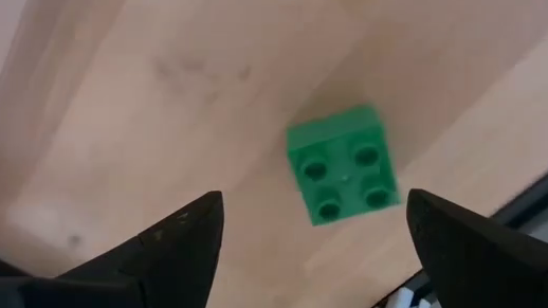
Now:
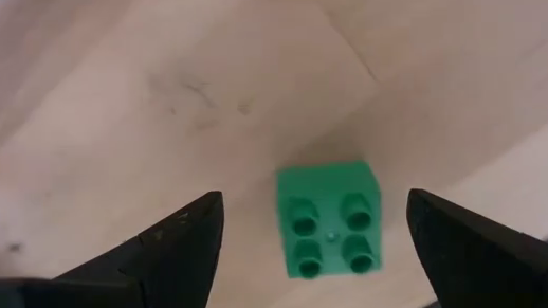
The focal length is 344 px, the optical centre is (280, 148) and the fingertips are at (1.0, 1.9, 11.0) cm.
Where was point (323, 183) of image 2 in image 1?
[332, 131]
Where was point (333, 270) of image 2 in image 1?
[352, 210]
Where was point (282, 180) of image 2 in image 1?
[293, 136]
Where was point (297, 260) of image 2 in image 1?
[317, 206]
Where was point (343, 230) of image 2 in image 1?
[354, 170]
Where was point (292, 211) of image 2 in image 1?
[303, 159]
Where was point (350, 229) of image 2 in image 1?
[360, 166]
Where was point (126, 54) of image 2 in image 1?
[129, 49]
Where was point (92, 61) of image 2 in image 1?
[102, 62]
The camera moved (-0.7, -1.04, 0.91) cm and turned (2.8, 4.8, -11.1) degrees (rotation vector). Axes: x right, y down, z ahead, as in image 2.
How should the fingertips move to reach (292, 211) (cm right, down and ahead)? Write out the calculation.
Match in image 1: (303, 159)
Lens distortion: small
With the camera's turn undone = (303, 159) rotated by (-2.8, -4.8, 11.1) degrees = (270, 177)
Shift in y = 177 - 211 = -34 px
Pixels from centre = 177 - 148 = 29 px
Depth = (focal length · move down - pixels from centre · move ahead) / shift = (344 · (-1.04) - 29 · 0.91) / (-34) = (-357.76 - 26.39) / (-34) = -384.15 / (-34) = 11.3 cm
Right of the camera = (x - centre x) · depth / focal length = (292 - 280) · 11.3 / 344 = 0.4 cm
Down from the camera = (y - centre y) · depth / focal length = (211 - 148) · 11.3 / 344 = 2.1 cm
Offset = (right, down, depth) - fingertips = (0.4, 2.1, 11.3) - (1.0, 1.9, 11.0) = (-0.6, 0.2, 0.3) cm
Is that point where the fingertips would close? yes
